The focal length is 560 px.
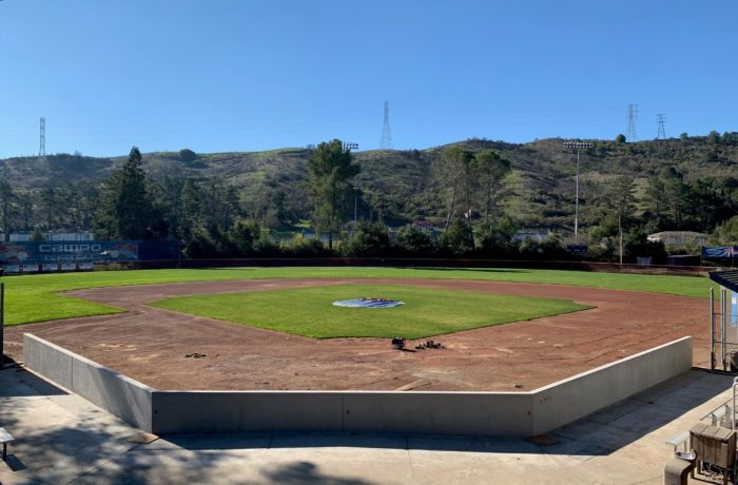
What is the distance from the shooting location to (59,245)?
63625 mm

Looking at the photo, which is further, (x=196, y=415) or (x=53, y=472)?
(x=196, y=415)

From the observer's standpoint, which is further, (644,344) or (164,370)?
(644,344)

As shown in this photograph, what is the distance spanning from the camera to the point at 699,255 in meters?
63.5

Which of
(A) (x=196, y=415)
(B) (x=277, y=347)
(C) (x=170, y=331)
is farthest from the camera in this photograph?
(C) (x=170, y=331)

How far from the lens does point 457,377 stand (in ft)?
47.2

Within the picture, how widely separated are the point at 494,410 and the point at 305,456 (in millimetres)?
3443

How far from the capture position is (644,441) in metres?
9.98

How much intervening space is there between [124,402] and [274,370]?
4.94 meters

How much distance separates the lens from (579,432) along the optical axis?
10.3 meters

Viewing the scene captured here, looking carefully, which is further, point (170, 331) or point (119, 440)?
point (170, 331)

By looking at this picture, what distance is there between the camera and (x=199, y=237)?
76.7 metres

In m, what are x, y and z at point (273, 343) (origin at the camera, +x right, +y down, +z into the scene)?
(-3.23, 3.40, 18.84)

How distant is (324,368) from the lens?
15273mm

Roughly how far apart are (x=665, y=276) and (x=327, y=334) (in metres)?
46.1

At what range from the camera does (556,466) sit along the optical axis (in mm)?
8727

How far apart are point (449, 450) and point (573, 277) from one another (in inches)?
1859

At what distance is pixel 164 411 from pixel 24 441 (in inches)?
93.0

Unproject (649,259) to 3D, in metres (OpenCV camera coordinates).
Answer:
(31.57, 1.95, 62.62)

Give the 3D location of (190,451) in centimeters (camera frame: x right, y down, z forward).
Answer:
(-293, 343, 912)

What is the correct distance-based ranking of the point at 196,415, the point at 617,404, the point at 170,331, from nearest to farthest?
the point at 196,415 → the point at 617,404 → the point at 170,331

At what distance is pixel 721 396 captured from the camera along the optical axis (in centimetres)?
1299

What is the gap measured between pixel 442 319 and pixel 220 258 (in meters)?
54.6
